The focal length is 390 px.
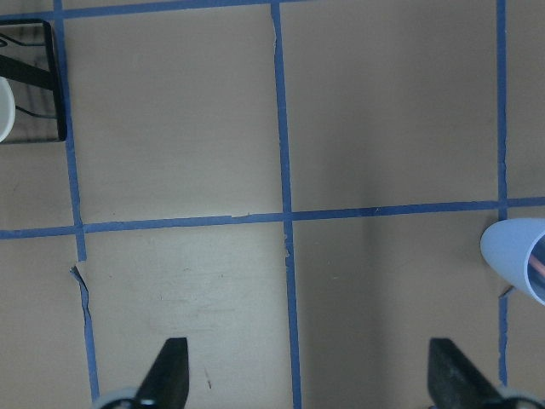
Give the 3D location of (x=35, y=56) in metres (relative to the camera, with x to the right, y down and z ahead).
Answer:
(-0.263, -0.164, 0.432)

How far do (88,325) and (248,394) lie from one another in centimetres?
20.5

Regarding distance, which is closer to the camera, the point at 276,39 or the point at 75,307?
the point at 276,39

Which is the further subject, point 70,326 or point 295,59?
point 70,326

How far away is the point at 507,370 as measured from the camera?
45.8 cm

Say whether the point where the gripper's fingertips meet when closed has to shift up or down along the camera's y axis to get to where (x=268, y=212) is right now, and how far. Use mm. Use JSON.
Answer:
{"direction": "up", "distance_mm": 50}

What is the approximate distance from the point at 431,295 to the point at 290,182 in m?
0.206

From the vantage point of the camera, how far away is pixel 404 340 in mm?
458

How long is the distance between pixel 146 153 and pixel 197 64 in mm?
114

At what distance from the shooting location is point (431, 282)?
0.451 m

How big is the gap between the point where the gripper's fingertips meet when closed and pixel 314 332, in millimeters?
314

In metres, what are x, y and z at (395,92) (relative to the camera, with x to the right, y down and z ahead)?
(0.132, -0.125, 0.433)

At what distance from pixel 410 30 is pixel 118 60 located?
32.1 cm

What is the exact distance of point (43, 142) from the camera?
446 millimetres

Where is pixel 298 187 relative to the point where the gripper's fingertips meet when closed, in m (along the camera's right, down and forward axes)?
(0.014, -0.078, 0.285)

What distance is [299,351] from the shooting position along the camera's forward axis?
0.461 m

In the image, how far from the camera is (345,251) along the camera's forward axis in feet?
1.477

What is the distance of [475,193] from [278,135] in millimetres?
229

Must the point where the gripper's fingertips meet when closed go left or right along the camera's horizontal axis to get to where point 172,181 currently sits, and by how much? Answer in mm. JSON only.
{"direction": "left", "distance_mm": 128}

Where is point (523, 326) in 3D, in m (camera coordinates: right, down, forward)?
(0.286, 0.139, 0.453)

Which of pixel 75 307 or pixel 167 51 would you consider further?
pixel 75 307

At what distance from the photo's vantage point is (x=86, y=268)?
45.8 centimetres

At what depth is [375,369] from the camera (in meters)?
0.461

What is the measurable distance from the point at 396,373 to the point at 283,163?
0.912ft

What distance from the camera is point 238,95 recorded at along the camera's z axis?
437 mm
